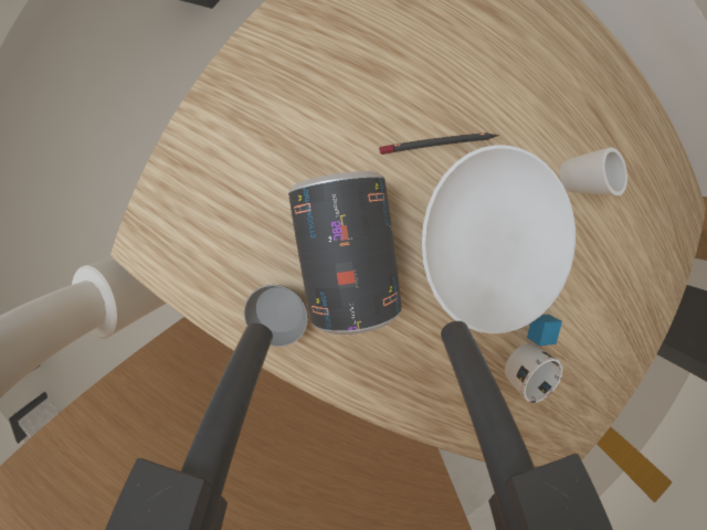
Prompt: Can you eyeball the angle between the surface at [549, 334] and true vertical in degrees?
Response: 89

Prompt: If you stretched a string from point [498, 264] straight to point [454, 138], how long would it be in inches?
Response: 5.2

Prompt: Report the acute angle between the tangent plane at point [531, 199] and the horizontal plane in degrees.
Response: 38

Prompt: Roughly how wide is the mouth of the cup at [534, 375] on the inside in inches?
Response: 2.0

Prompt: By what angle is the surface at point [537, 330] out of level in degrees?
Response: 89

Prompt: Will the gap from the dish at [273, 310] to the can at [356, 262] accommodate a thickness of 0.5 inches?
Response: No.

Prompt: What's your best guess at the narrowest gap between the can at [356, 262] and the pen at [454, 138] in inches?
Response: 1.2

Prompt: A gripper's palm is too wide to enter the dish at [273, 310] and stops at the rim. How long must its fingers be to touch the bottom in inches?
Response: 0.7

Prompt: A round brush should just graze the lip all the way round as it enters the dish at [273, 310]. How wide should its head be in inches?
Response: 2.2

